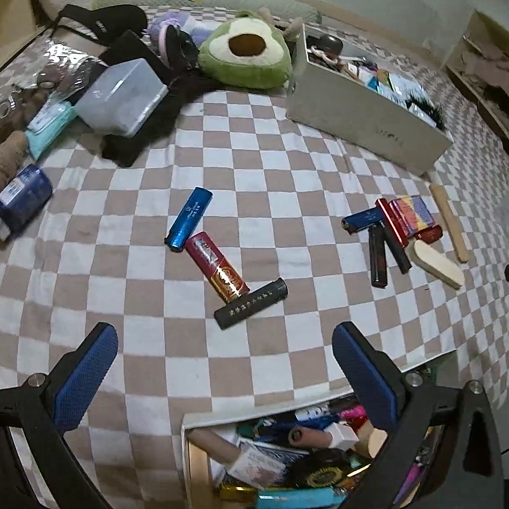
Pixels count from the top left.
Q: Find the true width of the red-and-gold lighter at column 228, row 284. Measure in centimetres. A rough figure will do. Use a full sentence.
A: The physical width of the red-and-gold lighter at column 228, row 284 comes out to 3 centimetres.
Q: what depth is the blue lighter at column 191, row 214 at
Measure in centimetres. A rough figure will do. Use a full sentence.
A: In camera coordinates, the blue lighter at column 191, row 214 has a depth of 28 centimetres.
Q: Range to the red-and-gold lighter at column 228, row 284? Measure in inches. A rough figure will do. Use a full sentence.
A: From the lens, the red-and-gold lighter at column 228, row 284 is about 10 inches away.
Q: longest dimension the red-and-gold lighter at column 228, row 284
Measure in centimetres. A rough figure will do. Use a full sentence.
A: The true length of the red-and-gold lighter at column 228, row 284, not its pixel size, is 8 centimetres.
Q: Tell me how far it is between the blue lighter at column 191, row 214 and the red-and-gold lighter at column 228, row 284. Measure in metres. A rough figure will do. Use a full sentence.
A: Between the blue lighter at column 191, row 214 and the red-and-gold lighter at column 228, row 284, the distance is 0.09 metres.
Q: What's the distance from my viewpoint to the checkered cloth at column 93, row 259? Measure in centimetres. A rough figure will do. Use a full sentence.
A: From the viewpoint of this photo, the checkered cloth at column 93, row 259 is 25 centimetres away.
